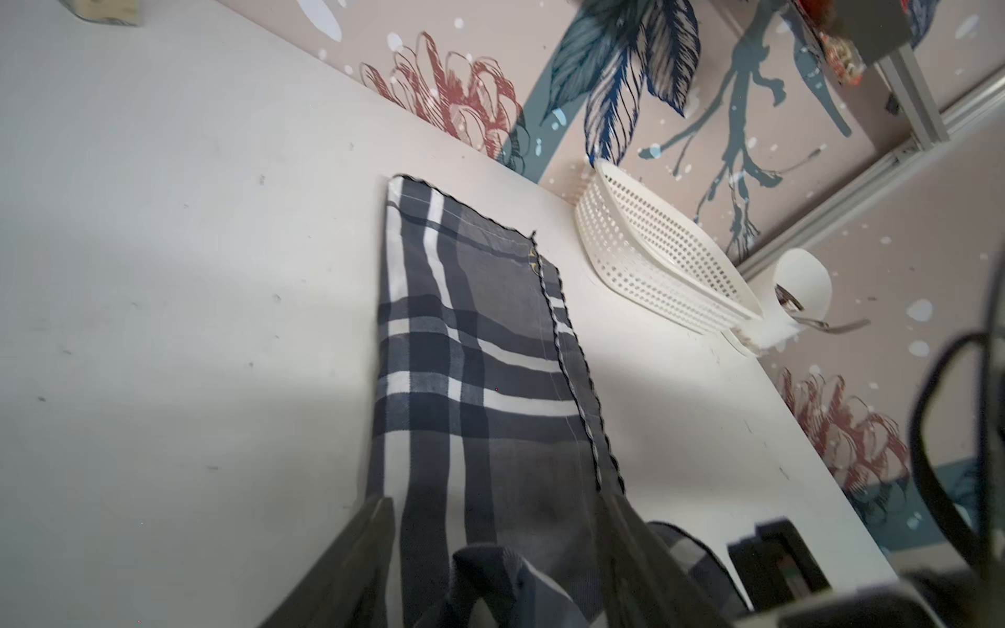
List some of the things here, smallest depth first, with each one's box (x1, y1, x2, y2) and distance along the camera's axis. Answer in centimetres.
white plastic basket: [575, 160, 762, 333]; 44.3 cm
white cup: [735, 249, 832, 352]; 65.2 cm

